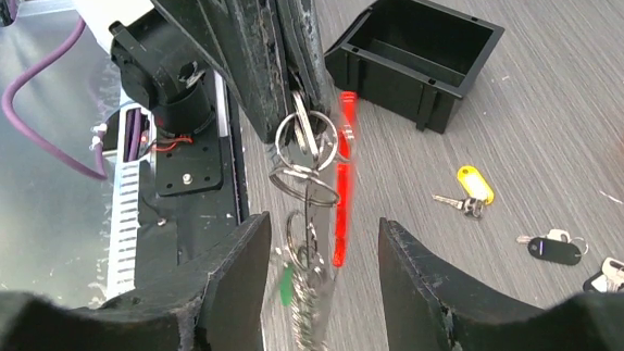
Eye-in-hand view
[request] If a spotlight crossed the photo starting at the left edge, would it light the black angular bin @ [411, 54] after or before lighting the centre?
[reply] after
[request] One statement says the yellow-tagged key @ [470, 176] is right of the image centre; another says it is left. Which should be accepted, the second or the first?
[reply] the first
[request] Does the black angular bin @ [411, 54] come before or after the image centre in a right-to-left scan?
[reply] before
